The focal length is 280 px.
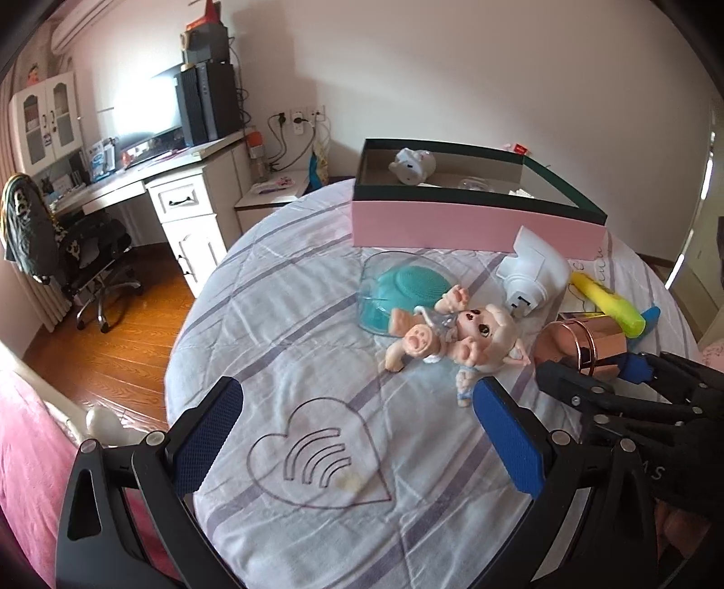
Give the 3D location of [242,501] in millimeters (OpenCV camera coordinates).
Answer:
(-53, 95, 97)

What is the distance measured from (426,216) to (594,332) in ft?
0.54

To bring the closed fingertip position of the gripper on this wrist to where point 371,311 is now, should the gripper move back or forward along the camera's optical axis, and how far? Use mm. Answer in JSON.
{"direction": "forward", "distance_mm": 51}

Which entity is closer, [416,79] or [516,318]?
[516,318]

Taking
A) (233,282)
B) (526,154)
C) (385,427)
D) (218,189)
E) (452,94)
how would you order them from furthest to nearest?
(526,154), (452,94), (218,189), (233,282), (385,427)

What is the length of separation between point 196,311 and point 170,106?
1.44m

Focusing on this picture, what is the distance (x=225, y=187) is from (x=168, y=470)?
1145mm

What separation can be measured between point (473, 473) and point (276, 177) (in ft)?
4.52

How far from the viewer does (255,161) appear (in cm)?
116.0

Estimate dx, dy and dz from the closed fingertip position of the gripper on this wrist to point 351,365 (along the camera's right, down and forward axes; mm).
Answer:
(-2, 3, 26)

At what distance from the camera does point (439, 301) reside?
0.490 feet

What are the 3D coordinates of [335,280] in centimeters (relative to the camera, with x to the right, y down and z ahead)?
(-1.5, -1.4, 21.3)

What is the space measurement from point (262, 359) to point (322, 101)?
52.54 inches

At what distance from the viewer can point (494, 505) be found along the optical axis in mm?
89

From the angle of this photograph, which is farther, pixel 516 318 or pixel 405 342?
pixel 516 318

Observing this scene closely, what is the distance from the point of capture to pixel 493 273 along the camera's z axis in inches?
8.59

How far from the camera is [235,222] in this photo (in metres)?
1.09

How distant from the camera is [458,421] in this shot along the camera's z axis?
12.6 cm

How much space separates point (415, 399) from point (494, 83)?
1.51 meters

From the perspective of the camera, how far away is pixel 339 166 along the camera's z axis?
129.8cm

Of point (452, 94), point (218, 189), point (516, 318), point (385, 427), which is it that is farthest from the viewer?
point (452, 94)

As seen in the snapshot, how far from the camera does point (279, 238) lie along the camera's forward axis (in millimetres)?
264

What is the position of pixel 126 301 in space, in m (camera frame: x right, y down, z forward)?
(-1.416, 0.020, 1.300)

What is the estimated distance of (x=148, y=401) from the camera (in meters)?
0.85

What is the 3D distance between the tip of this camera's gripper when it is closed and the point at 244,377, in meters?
0.07

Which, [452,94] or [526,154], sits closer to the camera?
[452,94]

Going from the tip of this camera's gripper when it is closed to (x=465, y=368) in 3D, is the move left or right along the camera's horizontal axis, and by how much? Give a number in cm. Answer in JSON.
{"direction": "right", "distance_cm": 6.1}
